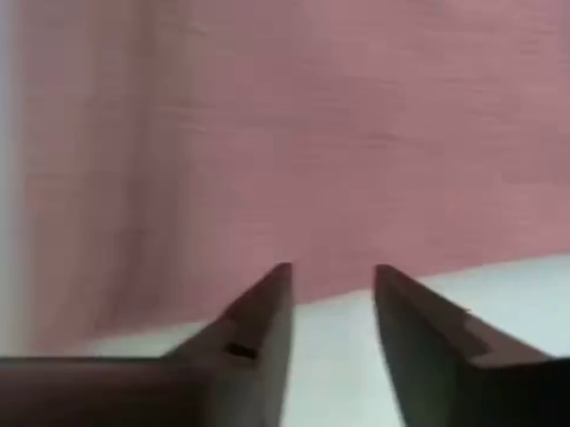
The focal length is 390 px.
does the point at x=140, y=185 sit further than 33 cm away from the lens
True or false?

false

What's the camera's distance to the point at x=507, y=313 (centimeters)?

20.7 cm

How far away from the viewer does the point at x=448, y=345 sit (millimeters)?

62 mm

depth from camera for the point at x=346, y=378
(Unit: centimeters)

18.7 cm

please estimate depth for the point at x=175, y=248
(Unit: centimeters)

17.3 cm

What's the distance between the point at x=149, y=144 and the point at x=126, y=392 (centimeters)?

15.7 cm

